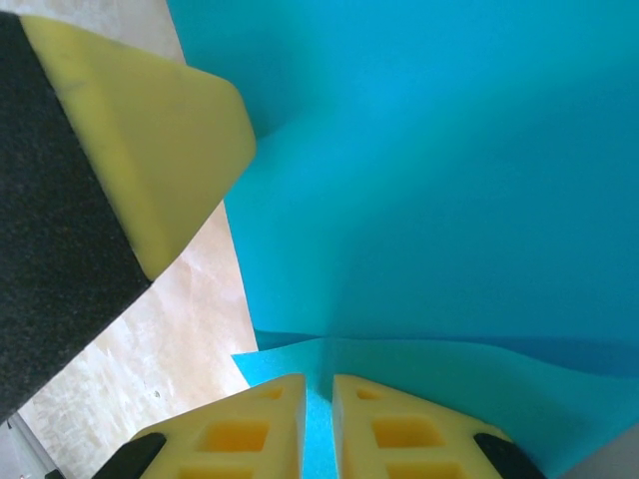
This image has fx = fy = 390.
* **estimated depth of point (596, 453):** 0.061 meters
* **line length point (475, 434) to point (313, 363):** 0.043 meters
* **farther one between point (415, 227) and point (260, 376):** point (260, 376)
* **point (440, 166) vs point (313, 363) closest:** point (440, 166)
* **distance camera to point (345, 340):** 0.089 meters
